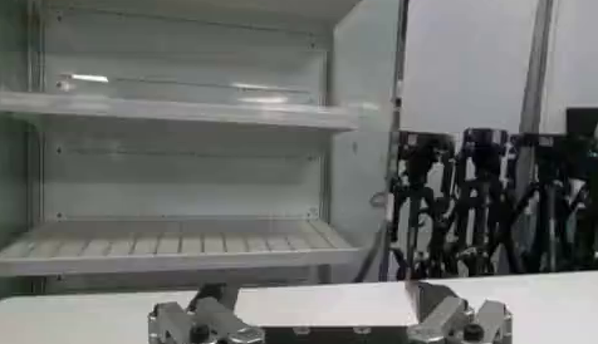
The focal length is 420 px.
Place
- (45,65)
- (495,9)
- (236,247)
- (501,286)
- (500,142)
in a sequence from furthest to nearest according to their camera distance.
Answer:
1. (495,9)
2. (500,142)
3. (45,65)
4. (236,247)
5. (501,286)

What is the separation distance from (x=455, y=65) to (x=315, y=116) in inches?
40.93

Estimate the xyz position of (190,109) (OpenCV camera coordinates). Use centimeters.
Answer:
(-25.8, -14.7, 99.0)

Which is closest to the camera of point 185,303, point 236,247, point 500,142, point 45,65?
point 185,303

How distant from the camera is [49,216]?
1.245 meters

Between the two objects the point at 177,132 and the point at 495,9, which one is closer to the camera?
the point at 177,132

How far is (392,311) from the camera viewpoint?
0.617 m

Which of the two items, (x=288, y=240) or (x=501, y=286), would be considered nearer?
(x=501, y=286)

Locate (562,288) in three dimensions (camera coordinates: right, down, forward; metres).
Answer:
(0.484, 0.214, 0.749)

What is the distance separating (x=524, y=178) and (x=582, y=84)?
78.5cm

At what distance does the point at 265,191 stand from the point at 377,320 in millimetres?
872

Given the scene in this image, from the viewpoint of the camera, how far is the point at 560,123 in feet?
6.616

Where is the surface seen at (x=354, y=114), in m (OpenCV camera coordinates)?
(0.147, -0.150, 1.103)

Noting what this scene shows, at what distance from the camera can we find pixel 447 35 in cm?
179.0

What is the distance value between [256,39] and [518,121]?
4.337 ft

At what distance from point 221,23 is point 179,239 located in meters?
0.705

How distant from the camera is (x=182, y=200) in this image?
4.430 feet

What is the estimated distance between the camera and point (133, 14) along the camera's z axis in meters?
1.287

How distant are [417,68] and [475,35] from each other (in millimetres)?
321

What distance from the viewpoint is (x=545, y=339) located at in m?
0.551

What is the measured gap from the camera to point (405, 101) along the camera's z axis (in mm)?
1764

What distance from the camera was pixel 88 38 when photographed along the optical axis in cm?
125.9

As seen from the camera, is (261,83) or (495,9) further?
(495,9)
